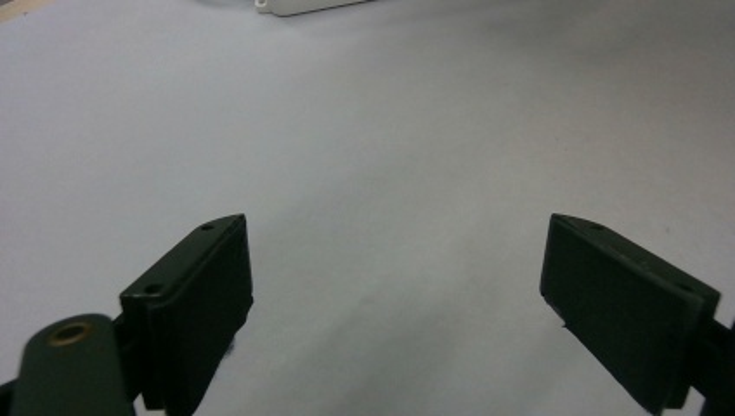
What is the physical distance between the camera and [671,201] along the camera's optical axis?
0.491 feet

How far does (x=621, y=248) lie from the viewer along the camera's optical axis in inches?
2.93

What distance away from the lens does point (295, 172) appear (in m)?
0.176

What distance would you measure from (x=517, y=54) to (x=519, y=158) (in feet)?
0.252

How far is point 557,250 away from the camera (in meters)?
0.090

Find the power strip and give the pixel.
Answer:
(309, 6)

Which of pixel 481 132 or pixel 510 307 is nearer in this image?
pixel 510 307

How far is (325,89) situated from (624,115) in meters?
0.150

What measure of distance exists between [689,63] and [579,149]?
0.292ft

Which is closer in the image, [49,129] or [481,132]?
[481,132]

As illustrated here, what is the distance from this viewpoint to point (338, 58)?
0.727ft

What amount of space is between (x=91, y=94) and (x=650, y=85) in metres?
0.311

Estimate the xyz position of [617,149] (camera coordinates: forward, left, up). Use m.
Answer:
(0.166, -0.111, 0.026)

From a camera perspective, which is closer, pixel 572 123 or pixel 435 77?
pixel 572 123

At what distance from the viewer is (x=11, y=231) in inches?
6.76

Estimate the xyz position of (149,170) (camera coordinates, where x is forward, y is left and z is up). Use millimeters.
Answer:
(185, 108, 19)

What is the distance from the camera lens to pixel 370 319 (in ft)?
0.442

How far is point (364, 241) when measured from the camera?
15.2 centimetres
